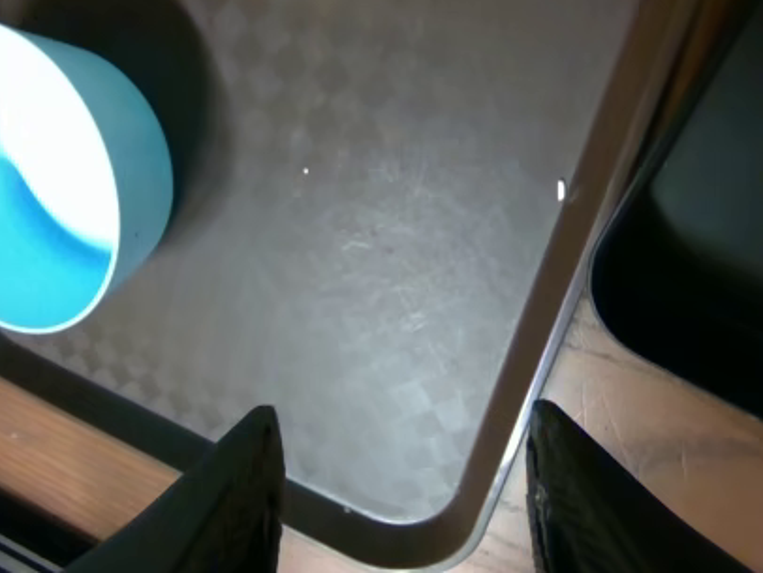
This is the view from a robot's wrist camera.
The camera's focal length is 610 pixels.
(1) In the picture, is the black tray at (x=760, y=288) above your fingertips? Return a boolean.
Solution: True.
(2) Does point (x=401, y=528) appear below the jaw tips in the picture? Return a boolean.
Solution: True.
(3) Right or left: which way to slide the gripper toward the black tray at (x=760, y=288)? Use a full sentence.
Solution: From the hand's current position, the black tray at (x=760, y=288) is to the right.
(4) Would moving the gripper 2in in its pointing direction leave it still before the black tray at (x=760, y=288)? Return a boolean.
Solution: True
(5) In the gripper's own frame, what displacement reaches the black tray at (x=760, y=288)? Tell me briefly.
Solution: It's 4.6in to the right, 1.0in down and 3.8in forward.
